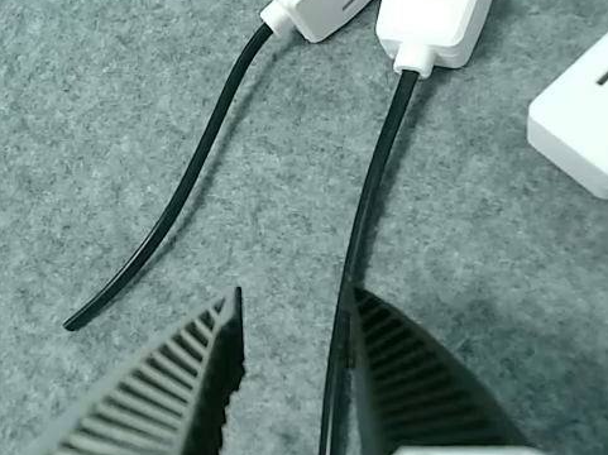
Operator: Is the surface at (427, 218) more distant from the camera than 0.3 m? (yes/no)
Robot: no
